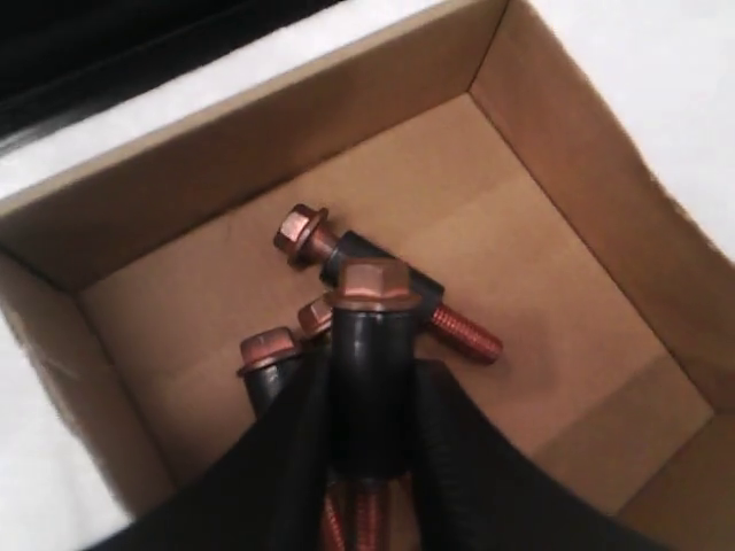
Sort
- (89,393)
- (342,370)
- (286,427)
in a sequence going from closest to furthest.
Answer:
(286,427) < (342,370) < (89,393)

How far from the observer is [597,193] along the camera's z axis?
0.538ft

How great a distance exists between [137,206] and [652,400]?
0.155 m

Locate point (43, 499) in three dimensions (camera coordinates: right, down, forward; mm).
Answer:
(-81, 62, 143)

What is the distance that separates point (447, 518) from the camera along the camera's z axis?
7.9cm

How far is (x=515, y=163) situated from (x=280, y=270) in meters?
0.084

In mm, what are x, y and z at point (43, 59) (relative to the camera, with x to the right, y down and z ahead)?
(-99, -59, 175)

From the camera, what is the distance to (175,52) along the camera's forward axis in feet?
0.602

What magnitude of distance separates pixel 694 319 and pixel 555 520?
0.115 metres

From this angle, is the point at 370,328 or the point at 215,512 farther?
the point at 370,328

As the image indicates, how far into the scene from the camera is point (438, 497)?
8.6 cm

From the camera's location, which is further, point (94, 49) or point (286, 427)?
point (94, 49)

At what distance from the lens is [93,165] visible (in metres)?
0.118

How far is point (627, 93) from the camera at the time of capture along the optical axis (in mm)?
203

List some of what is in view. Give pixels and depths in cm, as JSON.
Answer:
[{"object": "cardboard box", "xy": [575, 161], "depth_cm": 16.5}, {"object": "sleeved bolt", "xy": [377, 288], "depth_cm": 10.9}]

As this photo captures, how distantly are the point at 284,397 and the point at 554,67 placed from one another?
113 mm

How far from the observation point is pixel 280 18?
19.4 cm

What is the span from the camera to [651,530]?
0.474 ft
